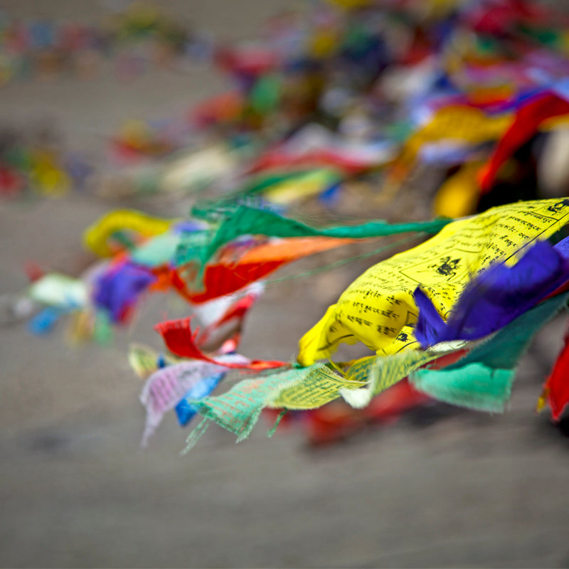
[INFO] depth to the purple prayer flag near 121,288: 135 centimeters.
